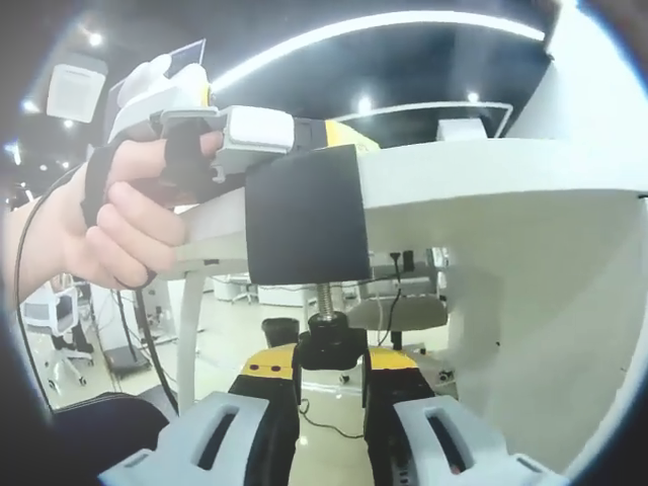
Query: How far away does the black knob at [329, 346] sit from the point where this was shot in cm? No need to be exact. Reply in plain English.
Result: 10 cm or so.
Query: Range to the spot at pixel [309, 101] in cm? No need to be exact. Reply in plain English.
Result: Maybe 256 cm.
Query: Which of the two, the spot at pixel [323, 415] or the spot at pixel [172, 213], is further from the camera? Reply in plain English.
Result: The farther one is the spot at pixel [323, 415].
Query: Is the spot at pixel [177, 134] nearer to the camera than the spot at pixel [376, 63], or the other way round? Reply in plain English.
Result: The spot at pixel [177, 134] is closer.
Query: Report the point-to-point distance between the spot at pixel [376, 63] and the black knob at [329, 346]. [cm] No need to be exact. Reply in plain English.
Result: They're about 295 cm apart.
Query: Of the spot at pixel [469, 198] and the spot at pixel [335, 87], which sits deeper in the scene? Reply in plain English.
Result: The spot at pixel [335, 87] lies farther out.
